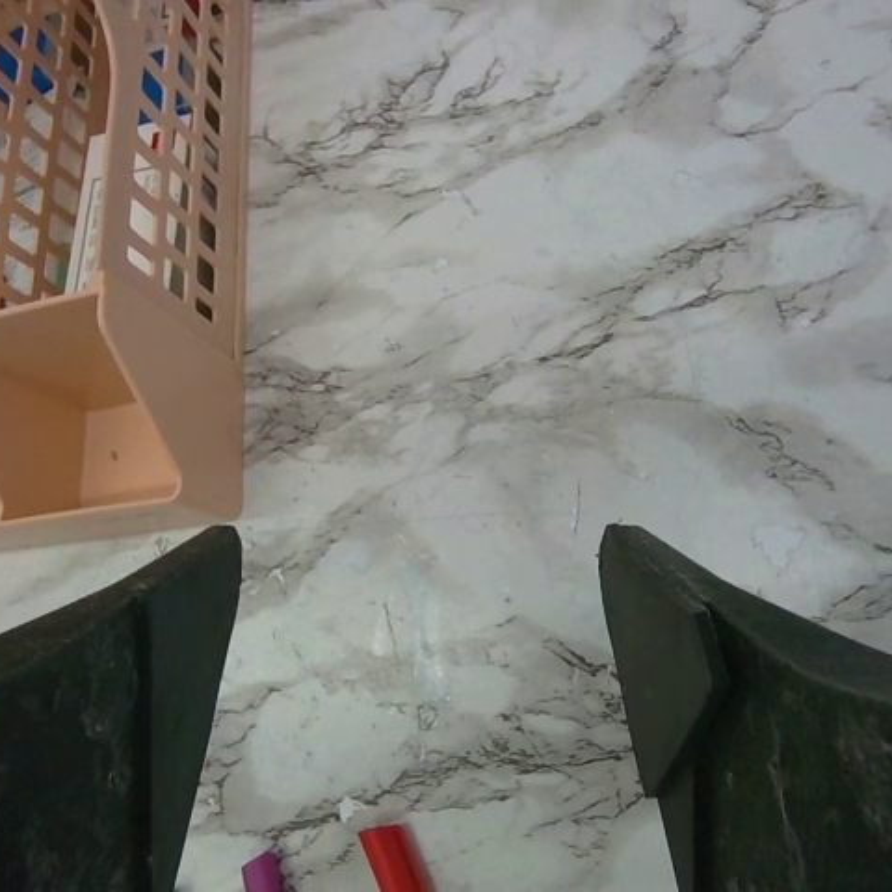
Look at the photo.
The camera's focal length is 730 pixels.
[INFO] the red cap at pixel (394, 859) left-right relation to gripper: left
[INFO] depth at the red cap at pixel (394, 859): 0.24 m
